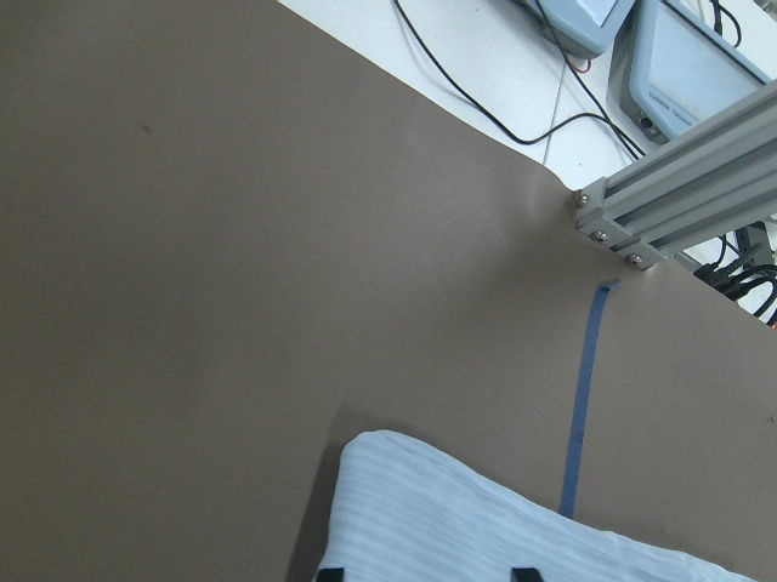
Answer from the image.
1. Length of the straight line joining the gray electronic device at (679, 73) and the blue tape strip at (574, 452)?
54.3 cm
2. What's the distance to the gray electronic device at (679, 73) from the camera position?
66.5 cm
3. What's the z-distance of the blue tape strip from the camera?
32.7 cm
